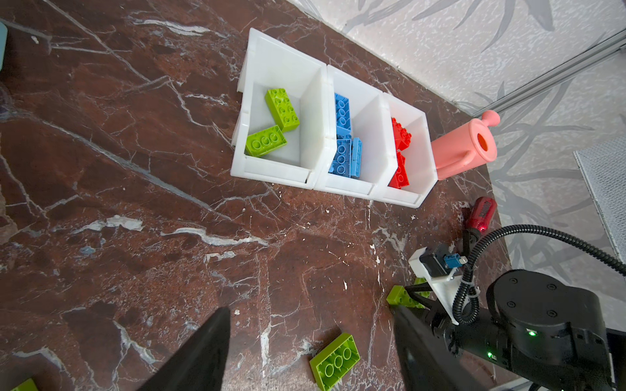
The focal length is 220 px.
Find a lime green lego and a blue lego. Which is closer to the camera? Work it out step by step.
Lime green lego: pixel (335, 360), depth ≈ 29.4 cm
Blue lego: pixel (357, 145), depth ≈ 38.5 cm
Compare the depths: 29.4 < 38.5
Answer: lime green lego
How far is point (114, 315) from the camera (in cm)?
21.5
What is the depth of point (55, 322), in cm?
19.7
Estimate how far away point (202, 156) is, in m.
0.295
